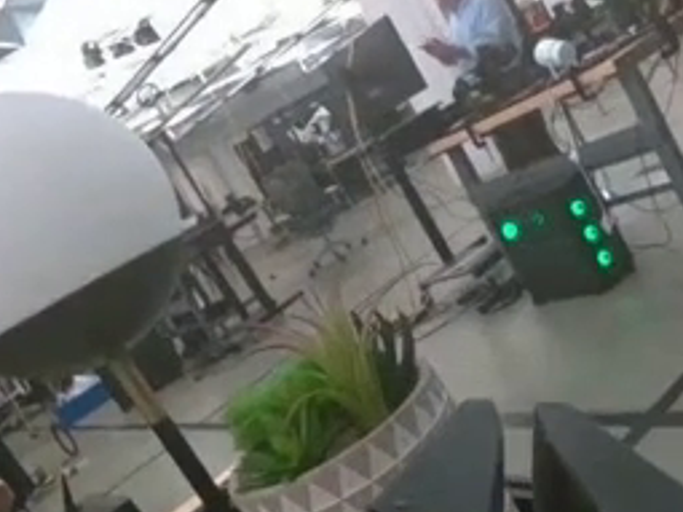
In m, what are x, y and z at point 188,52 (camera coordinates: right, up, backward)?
(-0.691, 0.939, -4.186)

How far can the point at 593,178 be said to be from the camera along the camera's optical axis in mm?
3301

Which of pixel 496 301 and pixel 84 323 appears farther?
pixel 496 301

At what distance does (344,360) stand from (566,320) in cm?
310.3

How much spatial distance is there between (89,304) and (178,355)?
387.2 cm

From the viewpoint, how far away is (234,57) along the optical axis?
414.8cm

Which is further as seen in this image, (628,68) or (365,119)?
(365,119)

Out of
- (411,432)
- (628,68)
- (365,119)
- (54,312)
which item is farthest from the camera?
(365,119)

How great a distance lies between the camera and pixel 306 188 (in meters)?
4.150

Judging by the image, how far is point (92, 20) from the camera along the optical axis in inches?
166.32

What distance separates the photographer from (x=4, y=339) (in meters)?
0.574

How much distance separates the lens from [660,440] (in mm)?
2213

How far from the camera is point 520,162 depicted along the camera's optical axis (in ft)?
11.681

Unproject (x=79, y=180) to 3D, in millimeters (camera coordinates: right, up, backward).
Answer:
(-167, 47, -585)

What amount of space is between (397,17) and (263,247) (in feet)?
4.054

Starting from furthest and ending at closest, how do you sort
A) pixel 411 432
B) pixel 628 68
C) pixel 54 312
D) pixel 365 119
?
pixel 365 119
pixel 628 68
pixel 54 312
pixel 411 432

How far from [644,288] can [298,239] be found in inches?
65.75

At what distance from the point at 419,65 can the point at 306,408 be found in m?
3.596

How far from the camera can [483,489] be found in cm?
7.4

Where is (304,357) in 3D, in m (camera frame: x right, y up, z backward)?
(-0.019, -0.055, -0.470)

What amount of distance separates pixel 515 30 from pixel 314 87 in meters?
0.990

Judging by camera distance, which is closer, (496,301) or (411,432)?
(411,432)

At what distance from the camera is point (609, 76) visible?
3364 millimetres
